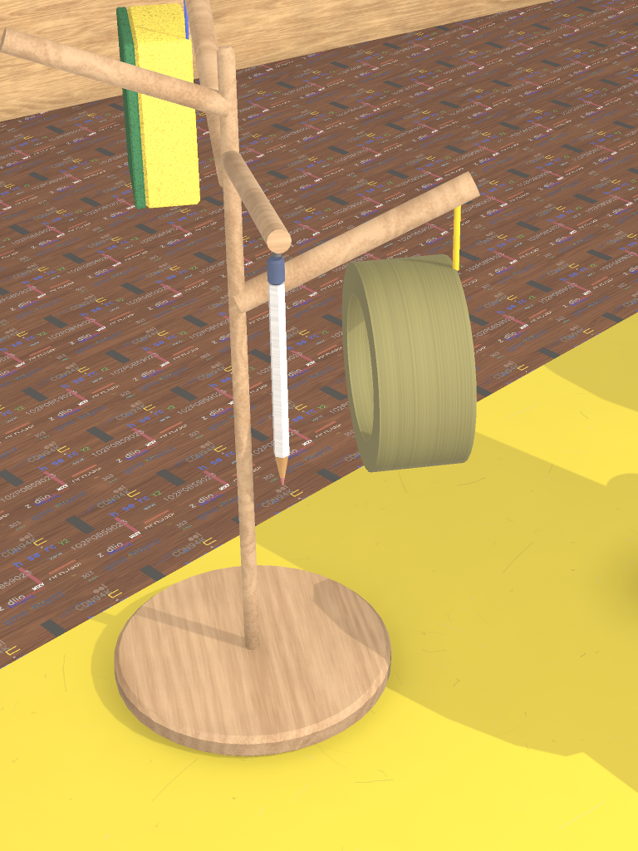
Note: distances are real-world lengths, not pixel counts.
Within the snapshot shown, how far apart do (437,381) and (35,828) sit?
300 millimetres

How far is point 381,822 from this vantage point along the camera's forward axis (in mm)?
893

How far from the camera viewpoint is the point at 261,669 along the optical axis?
0.972 m

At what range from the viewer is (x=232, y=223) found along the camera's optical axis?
0.847 meters

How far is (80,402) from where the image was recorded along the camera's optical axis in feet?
9.200

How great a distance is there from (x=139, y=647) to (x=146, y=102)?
0.993ft

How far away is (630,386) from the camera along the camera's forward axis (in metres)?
1.244

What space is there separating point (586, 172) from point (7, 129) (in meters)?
1.203

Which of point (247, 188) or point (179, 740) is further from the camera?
point (179, 740)

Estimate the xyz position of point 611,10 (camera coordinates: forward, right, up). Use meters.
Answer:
(4.291, 0.701, 0.996)

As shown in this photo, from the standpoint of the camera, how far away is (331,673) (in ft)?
3.176

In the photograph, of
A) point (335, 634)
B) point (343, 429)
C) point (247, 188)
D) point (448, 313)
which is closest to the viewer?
point (247, 188)

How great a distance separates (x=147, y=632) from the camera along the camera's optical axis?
100.0 centimetres

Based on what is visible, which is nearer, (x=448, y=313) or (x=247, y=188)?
(x=247, y=188)

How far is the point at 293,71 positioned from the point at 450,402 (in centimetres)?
321.9

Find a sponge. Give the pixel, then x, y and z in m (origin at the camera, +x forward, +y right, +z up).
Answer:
(156,120), at (1.002, -0.091, 0.171)

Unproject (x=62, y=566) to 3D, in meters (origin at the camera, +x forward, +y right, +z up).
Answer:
(2.443, -0.350, -0.192)

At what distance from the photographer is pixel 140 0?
3801 mm
